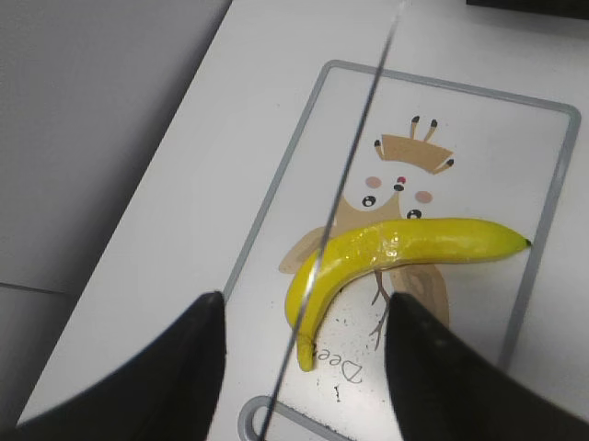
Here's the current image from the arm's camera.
Measured from the camera, is pixel [472, 357] farther than pixel [71, 285]? (yes/no) No.
Measured from the camera, is pixel [339, 258] farther than pixel [216, 103]? (yes/no) No.
Measured from the camera, is pixel [385, 119] farther than pixel [400, 309]? (yes/no) Yes.
